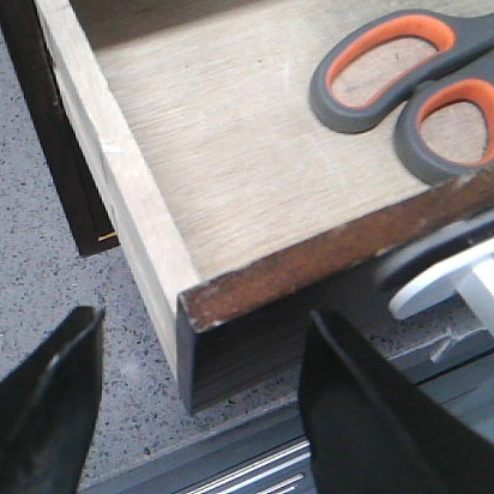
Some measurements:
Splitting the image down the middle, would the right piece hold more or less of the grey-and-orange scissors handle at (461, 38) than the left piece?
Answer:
more
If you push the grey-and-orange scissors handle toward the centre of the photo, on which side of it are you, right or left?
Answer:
right
